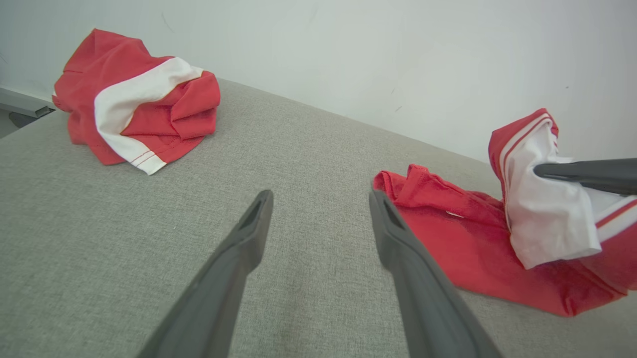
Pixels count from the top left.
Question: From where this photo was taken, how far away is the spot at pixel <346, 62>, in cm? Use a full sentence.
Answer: In this image, the depth of the spot at pixel <346, 62> is roughly 54.5 cm.

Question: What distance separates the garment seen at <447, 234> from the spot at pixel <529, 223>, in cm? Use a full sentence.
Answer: The Euclidean distance from the garment seen at <447, 234> to the spot at pixel <529, 223> measures 6.7 cm.

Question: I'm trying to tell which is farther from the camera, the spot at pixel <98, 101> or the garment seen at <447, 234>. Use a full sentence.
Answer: Of the two, the spot at pixel <98, 101> and the garment seen at <447, 234>, the farther is the garment seen at <447, 234>.

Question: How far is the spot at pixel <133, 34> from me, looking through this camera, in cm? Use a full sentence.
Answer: The spot at pixel <133, 34> lies at roughly 51.7 cm from the camera.

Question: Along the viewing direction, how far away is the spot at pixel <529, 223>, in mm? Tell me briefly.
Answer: The depth of the spot at pixel <529, 223> is 206 mm.

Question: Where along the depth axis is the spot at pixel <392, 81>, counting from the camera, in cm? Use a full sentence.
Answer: The range from the camera to the spot at pixel <392, 81> is 56.6 cm.

